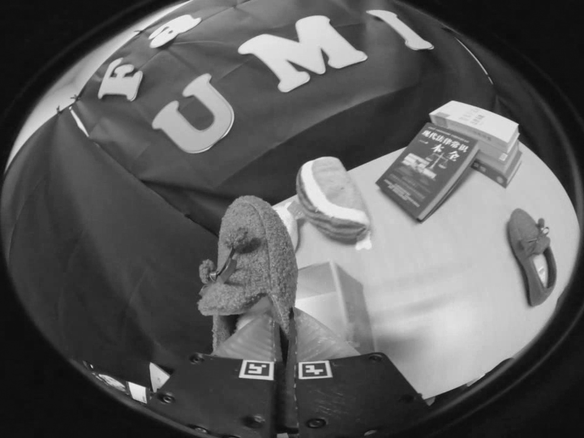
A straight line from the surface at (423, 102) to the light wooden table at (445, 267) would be 69.4 centimeters long.
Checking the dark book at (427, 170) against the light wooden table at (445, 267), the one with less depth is the light wooden table.
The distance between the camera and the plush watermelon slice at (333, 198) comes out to 43.1 centimeters.
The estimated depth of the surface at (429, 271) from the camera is 30.9 centimeters.
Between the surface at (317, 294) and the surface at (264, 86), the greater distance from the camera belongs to the surface at (264, 86).
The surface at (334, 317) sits 35.9 centimeters from the camera.
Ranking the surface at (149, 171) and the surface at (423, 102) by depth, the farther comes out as the surface at (149, 171).
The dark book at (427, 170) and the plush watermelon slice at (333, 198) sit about 25.6 centimeters from each other.
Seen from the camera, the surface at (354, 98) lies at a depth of 52.3 centimeters.
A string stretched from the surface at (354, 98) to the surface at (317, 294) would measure 69.8 centimeters.
